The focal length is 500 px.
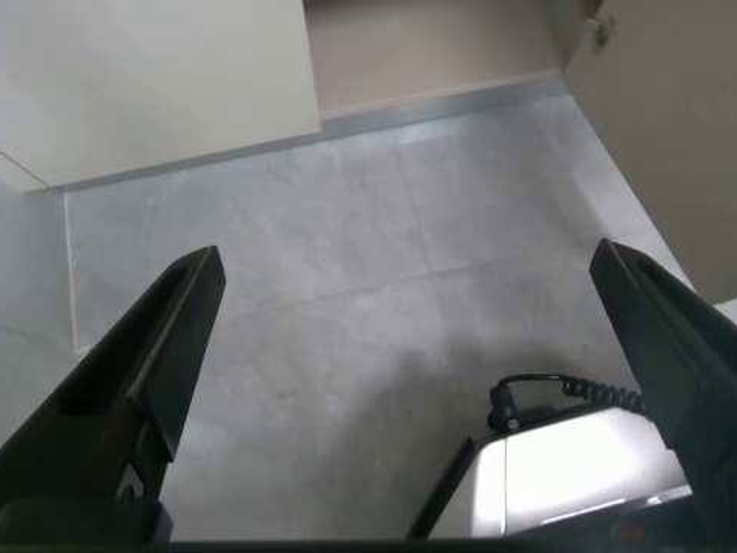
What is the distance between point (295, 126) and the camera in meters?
0.730

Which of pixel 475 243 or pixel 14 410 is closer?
pixel 14 410

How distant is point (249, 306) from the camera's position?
78.6 centimetres

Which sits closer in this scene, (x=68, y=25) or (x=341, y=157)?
(x=68, y=25)

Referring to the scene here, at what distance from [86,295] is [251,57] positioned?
1.526ft

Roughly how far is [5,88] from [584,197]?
81.0 cm

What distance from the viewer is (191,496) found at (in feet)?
2.318

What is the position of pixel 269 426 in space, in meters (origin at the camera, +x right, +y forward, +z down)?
(-0.146, 0.733, 0.221)

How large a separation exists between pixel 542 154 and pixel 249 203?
19.81 inches

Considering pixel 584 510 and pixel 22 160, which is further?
pixel 22 160

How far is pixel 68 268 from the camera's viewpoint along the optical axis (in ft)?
2.596

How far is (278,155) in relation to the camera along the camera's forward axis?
85.6 cm

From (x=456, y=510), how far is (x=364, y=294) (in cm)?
38.5

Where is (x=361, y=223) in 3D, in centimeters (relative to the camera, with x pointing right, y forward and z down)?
(-1.2, 82.4, -8.6)

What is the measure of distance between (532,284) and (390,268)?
0.227 meters

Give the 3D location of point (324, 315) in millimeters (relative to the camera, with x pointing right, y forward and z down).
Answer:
(-68, 781, 61)

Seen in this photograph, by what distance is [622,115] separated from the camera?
0.664m

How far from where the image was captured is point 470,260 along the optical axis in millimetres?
806

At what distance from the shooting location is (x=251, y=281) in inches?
31.39

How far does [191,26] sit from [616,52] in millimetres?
512

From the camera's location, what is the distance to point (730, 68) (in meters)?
0.496
